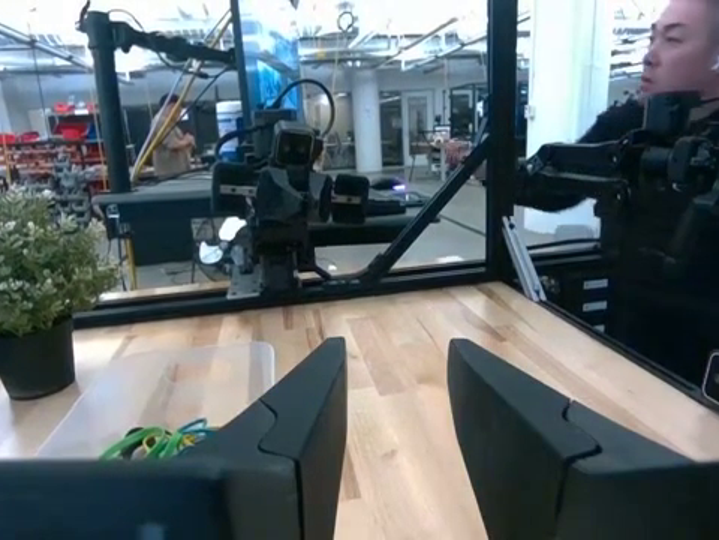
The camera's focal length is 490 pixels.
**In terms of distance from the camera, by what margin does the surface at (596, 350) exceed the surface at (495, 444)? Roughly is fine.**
~35 centimeters.

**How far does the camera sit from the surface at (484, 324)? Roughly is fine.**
~48 centimeters.

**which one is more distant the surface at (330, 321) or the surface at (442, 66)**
The surface at (442, 66).

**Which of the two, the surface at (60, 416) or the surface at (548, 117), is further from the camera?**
The surface at (548, 117).

